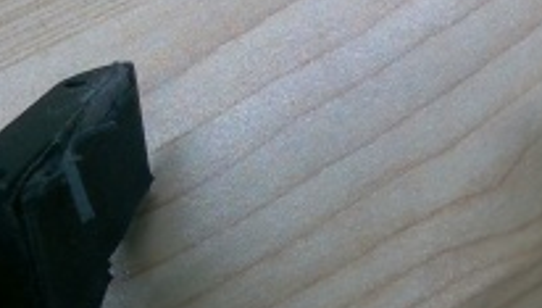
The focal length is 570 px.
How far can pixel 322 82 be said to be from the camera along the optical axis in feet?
0.366

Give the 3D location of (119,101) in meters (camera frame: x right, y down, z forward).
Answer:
(-0.022, -0.008, 0.085)

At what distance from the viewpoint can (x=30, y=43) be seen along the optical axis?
4.70 inches

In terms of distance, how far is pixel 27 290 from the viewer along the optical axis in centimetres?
6.8

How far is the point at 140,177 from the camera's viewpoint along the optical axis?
10.2 centimetres

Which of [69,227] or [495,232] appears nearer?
[69,227]

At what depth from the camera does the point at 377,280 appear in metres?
0.098

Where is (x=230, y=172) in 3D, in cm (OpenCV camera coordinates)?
(-0.7, 0.3, 10.7)

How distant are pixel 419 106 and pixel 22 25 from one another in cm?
8.3

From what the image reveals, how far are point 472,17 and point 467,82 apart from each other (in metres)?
0.016

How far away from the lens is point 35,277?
68 millimetres

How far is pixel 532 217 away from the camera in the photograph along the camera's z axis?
9.9 centimetres

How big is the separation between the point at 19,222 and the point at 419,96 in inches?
2.89

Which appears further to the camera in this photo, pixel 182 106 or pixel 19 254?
pixel 182 106

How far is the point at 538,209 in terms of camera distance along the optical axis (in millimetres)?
99

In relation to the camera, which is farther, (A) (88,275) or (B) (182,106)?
(B) (182,106)

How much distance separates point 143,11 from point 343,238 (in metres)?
0.062

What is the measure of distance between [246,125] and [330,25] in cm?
2.7

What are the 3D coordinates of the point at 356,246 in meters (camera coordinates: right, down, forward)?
(0.015, 0.016, 0.100)

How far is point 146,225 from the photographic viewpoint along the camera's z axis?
0.105 meters
